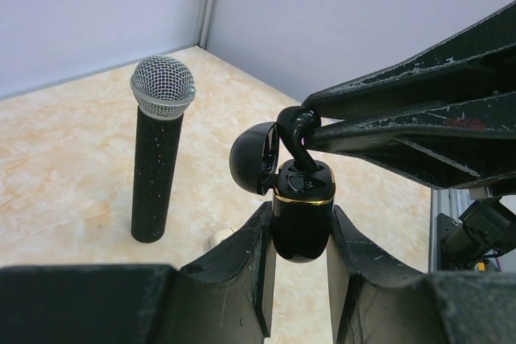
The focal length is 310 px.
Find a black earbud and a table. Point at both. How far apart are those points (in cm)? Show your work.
Black earbud: pixel (295, 132), depth ≈ 12.2 cm
Table: pixel (64, 180), depth ≈ 39.8 cm
Offset in the image plane ≈ 30.6 cm
Depth offset = 39.8 - 12.2 = 27.6 cm
Straight-line distance = √(offset in the image plane² + depth offset²) = √(30.6² + 27.6²) = 41.2 cm
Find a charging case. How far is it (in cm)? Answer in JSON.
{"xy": [301, 240], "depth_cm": 10.9}
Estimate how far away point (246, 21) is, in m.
0.810
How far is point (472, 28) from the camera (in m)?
0.111
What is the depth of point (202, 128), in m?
0.580
